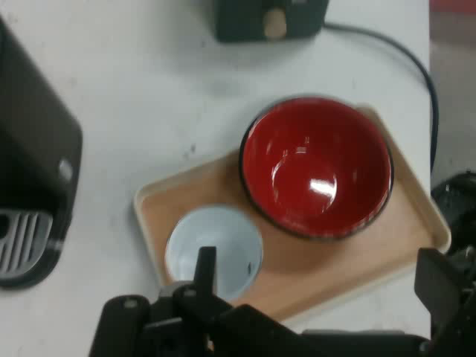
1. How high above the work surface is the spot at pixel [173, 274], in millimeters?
About 18 mm.
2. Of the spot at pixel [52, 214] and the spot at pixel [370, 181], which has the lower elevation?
The spot at pixel [52, 214].
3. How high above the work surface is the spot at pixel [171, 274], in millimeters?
About 18 mm.
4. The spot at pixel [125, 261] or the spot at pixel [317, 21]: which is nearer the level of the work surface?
The spot at pixel [125, 261].
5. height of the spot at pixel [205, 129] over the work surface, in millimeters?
About 0 mm.
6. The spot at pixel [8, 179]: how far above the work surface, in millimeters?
About 88 mm.
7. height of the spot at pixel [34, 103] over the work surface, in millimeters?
About 130 mm.
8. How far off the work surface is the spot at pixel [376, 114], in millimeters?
About 21 mm.
